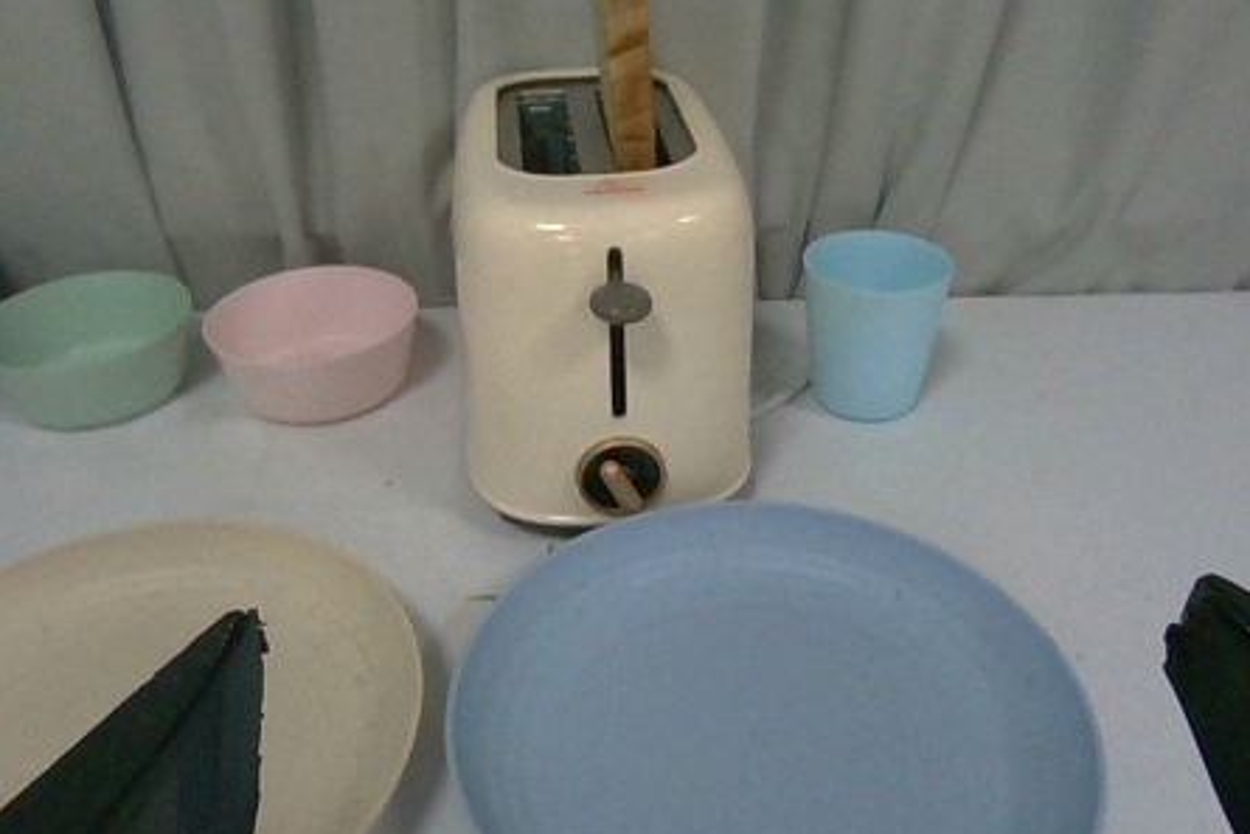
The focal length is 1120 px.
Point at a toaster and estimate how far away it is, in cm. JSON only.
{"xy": [602, 276], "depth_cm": 45.2}
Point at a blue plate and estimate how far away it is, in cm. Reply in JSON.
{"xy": [779, 759], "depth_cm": 40.6}
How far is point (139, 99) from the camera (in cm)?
64.7
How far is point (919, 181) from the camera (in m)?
0.663
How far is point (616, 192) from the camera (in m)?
0.457
